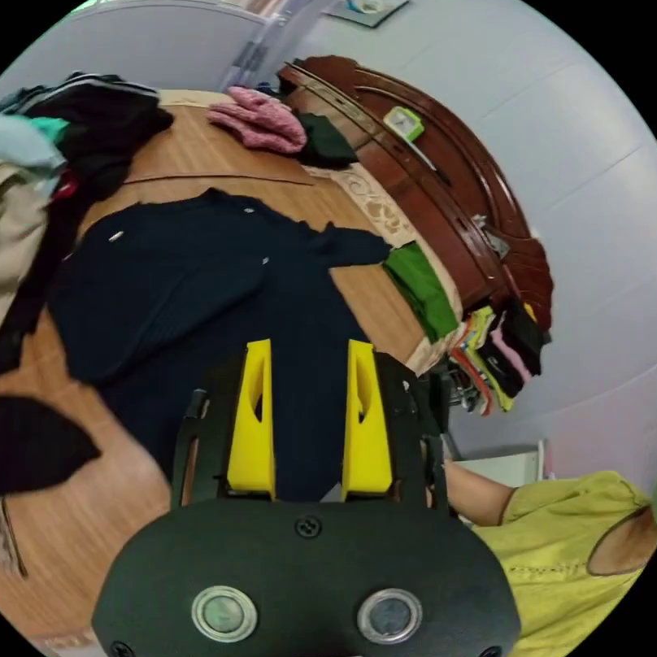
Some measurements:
Of the point at <146, 402> and the point at <389, 323>, which one is farther from the camera?
The point at <389, 323>.

For this image, is the camera closer to the point at <297, 213> or not, when compared with the point at <128, 497>?
No.

How much more distant than the point at <131, 275> is the point at <455, 208> (mm)?
768 millimetres.

What is the depth value of the point at <389, 185> (mm)?
1142 millimetres.

distance the point at <389, 185> and the point at <131, 275>
I need it in mm.
1291 millimetres.

Please give distance of the point at <389, 323> from the point at <146, 402>. I need it in mm.
683 millimetres.

If you measured straight from the point at <455, 208> to the point at <128, 497> with a ruler, what would you get (mm)?
1582 millimetres.

